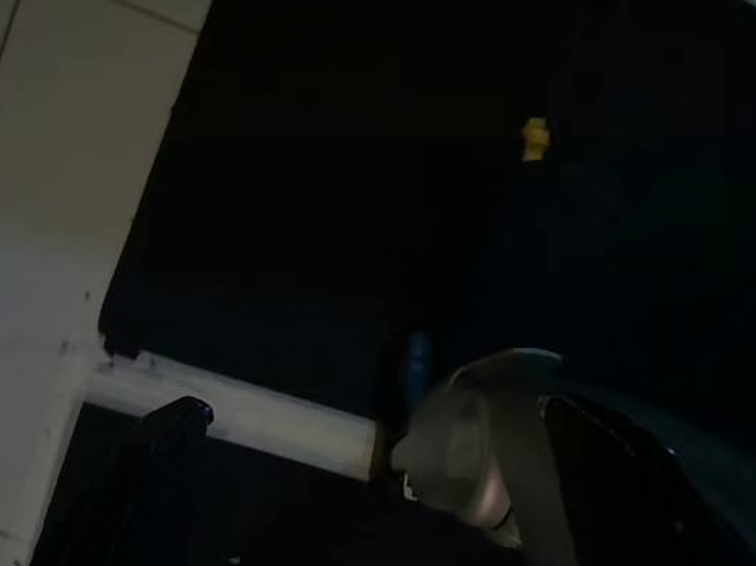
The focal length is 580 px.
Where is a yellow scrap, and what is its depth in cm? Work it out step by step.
Pixel: (532, 136)
Opposite edges: (535, 117), (535, 161)
Size in the image = 161 − 117 = 44 px
Actual size ≈ 4.9 cm
Distance from the camera = focal length × actual size ÷ size in the image = 580 × 4.9 ÷ 44 = 64.6 cm
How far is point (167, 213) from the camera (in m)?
0.63
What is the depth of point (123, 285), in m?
0.63
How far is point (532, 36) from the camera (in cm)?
65.6
